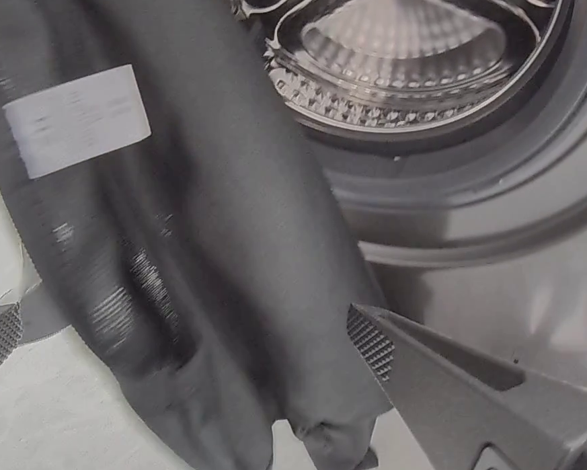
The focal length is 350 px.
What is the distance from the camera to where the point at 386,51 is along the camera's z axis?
0.480 metres

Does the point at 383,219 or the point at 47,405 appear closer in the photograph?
the point at 383,219

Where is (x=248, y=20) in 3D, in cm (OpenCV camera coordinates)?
(-5.6, -34.1, 49.2)

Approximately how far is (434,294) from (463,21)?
1.139ft

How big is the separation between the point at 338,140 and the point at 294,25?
0.943 ft

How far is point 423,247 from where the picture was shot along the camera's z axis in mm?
324

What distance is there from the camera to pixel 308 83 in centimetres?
53.3

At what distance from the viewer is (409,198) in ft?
0.931

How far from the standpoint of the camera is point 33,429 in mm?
533

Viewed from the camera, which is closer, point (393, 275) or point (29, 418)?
point (393, 275)

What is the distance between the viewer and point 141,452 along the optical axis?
49.4 centimetres

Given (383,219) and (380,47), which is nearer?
(383,219)

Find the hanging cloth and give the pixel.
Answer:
(175, 263)

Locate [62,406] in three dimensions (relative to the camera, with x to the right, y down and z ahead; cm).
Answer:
(-40.2, 35.9, 56.5)

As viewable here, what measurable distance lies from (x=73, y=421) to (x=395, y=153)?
66.8 cm

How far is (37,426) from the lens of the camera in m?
0.538

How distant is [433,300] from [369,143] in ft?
0.558

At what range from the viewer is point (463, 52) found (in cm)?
44.7
